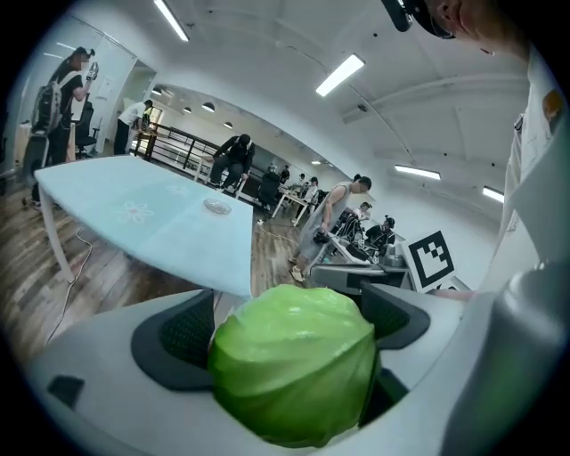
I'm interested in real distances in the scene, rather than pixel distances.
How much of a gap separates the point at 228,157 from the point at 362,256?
269.4 cm

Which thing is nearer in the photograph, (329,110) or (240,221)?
(240,221)

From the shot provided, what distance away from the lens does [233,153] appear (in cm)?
226.9

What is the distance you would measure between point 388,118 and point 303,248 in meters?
3.16

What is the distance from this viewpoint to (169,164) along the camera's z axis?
9.122 ft

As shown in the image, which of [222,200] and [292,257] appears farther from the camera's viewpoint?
[292,257]

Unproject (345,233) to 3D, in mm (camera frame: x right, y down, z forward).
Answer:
(823, 112, 1792)

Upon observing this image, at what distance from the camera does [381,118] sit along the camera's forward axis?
171.2cm

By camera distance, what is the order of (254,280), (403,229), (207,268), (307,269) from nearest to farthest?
(207,268) → (254,280) → (307,269) → (403,229)

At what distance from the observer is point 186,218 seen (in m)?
0.50

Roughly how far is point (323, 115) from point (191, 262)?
4.22 m

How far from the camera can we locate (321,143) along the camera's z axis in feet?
10.81

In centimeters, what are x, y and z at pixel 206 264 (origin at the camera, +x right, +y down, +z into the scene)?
(-24.5, 12.0, 36.9)

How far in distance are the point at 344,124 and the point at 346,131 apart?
0.21 m

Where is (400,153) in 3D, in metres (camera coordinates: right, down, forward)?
(3.065, -1.943, 2.717)

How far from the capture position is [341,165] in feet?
11.95

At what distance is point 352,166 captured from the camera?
3.73 m

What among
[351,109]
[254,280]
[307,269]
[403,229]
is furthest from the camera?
[403,229]

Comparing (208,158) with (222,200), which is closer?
(222,200)

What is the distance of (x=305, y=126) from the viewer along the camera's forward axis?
3.04 m

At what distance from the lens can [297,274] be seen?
70.94 inches

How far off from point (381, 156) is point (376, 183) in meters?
1.01

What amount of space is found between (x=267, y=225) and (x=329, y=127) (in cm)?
312.3
